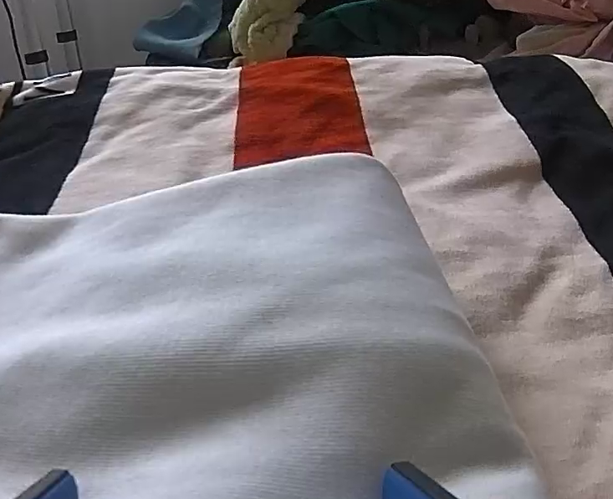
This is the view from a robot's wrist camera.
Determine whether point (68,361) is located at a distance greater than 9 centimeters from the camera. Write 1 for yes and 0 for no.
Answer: 1
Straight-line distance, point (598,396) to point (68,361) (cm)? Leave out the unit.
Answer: 19.8
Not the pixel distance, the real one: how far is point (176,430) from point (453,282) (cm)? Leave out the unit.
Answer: 17.1
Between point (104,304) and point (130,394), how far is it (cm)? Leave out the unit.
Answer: 4.5
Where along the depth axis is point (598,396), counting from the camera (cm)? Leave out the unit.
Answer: 22.6
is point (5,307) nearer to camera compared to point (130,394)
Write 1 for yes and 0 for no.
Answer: 0
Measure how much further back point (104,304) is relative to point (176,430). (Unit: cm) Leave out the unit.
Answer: 4.0
